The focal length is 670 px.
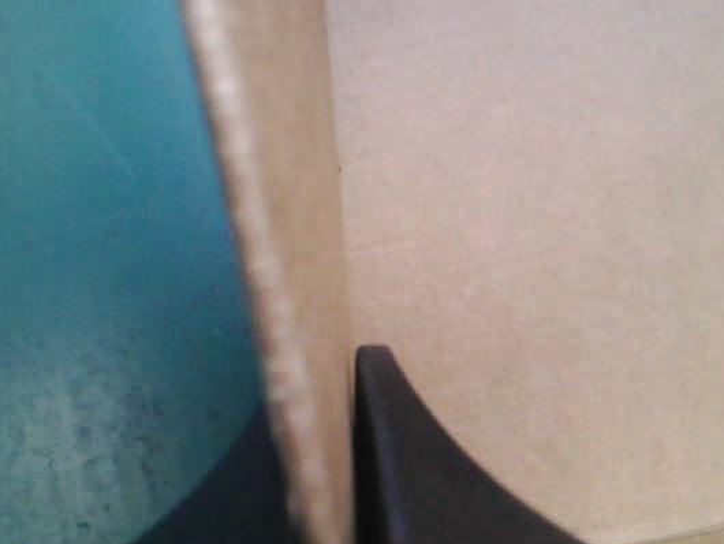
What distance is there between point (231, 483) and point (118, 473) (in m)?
0.165

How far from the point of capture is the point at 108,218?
22.0cm

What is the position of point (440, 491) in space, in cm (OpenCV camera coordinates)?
(0.8, 2.3, 7.6)

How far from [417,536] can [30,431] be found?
0.194 m

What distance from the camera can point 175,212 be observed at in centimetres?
22.0

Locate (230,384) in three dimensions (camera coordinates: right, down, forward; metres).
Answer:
(-0.043, 0.037, 0.223)

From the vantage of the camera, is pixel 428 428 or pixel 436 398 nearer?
pixel 428 428

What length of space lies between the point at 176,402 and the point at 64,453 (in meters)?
0.040

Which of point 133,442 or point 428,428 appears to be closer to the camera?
point 428,428

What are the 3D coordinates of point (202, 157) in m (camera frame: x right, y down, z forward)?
(-0.053, -0.038, 0.220)

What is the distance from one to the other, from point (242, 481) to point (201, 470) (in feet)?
0.514

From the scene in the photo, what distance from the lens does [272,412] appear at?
93 millimetres

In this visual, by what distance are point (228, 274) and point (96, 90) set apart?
7.6 centimetres

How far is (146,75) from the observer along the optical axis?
0.218 m

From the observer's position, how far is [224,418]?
223 millimetres

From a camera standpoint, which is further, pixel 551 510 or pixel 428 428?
pixel 551 510

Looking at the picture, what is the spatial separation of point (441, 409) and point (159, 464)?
0.095m

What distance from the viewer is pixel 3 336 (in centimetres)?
22.1

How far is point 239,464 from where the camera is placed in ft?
0.267

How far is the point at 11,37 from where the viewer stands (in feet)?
0.718

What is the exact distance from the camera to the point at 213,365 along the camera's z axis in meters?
0.222
